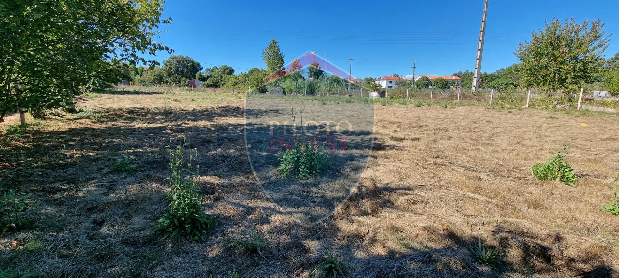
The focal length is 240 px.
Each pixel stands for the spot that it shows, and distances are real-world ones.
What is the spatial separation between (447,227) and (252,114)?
9.71 meters

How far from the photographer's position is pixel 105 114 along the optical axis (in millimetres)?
8953

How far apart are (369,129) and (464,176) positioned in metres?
3.84

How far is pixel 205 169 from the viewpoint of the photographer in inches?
151

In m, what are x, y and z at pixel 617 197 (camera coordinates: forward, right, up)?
(2.82, 3.56, -0.67)

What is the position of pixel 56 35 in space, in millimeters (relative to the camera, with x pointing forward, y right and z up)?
(4461, -4612, 1887)

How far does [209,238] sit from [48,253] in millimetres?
1141

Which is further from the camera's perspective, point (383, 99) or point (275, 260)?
point (383, 99)

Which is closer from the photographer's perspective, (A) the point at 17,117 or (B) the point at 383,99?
(A) the point at 17,117

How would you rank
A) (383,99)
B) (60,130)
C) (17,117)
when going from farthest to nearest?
(383,99) > (17,117) > (60,130)

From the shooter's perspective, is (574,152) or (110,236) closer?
(110,236)

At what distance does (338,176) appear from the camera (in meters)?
3.66

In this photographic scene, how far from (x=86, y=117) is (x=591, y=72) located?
25464 mm

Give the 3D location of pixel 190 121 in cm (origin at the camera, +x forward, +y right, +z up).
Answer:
(826, -402, 59)

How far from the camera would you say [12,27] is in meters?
3.16

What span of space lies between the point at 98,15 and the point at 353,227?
646 centimetres

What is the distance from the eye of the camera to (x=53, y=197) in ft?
8.89

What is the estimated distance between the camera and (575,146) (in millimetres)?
5551

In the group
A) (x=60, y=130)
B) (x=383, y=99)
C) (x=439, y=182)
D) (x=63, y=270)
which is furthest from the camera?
(x=383, y=99)

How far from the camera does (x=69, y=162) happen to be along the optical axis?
12.5 ft

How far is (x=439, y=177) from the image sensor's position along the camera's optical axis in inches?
145

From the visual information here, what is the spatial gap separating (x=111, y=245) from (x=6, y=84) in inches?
179

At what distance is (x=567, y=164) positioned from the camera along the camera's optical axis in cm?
340
